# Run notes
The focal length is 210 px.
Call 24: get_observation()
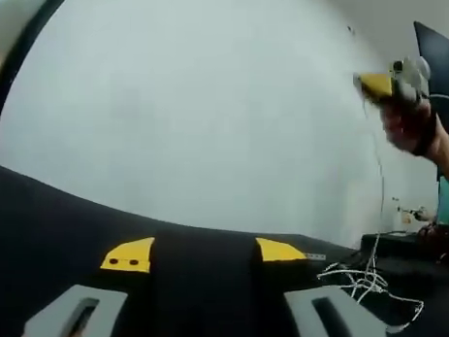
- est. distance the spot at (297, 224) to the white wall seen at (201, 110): 23.8 in.
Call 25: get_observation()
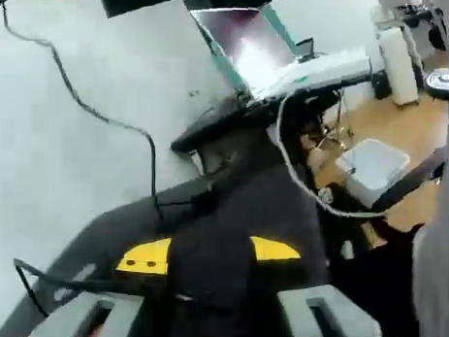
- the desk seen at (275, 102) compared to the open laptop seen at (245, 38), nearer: The desk.
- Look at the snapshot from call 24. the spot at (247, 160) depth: 27.4 in.
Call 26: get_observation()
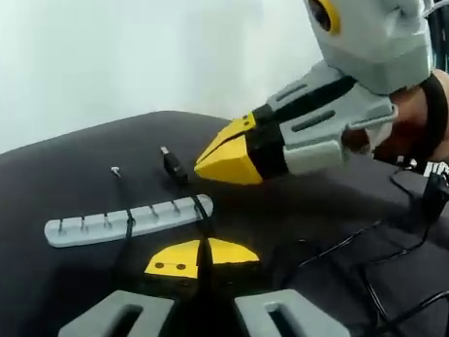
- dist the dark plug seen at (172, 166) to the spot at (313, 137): 5.5 in.
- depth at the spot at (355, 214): 6.6 in.
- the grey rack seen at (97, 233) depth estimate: 4.5 in.
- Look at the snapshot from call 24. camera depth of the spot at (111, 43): 18.8 in.
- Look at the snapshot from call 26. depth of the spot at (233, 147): 5.1 in.
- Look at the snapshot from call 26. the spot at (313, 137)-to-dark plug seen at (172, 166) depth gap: 4.0 in.
